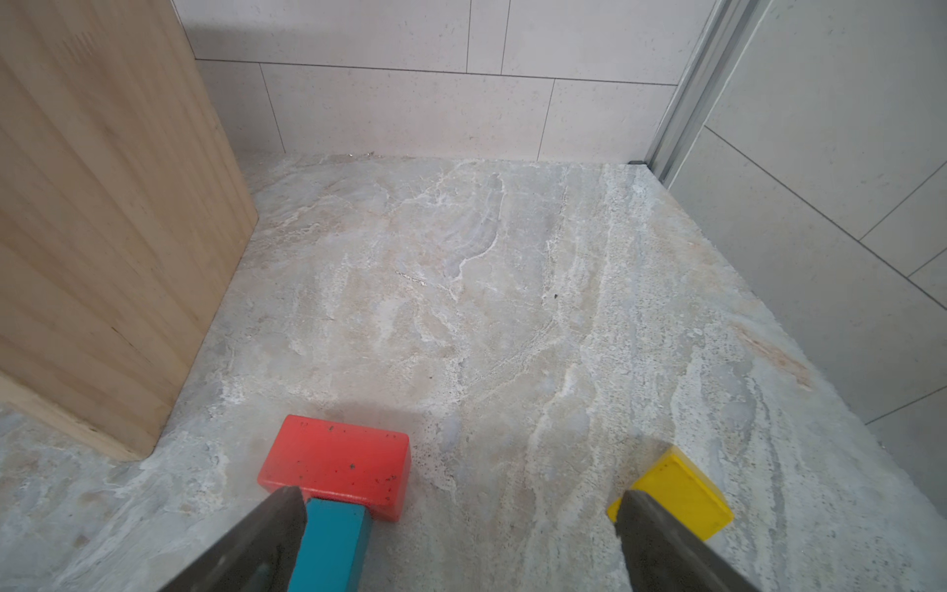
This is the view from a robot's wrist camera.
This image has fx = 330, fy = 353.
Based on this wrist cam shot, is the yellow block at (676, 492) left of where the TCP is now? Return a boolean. false
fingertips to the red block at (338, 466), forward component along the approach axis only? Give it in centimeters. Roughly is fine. 4 centimeters
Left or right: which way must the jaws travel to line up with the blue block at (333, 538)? left
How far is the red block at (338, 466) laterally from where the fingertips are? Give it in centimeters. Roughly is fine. 5 centimeters left
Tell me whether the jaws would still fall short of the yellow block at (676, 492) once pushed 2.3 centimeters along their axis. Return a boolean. true
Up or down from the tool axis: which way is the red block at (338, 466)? down
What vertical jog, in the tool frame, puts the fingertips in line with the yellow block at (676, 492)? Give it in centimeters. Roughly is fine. 5 centimeters down
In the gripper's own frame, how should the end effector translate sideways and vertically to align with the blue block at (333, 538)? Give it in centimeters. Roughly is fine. 5 centimeters left, then 5 centimeters down
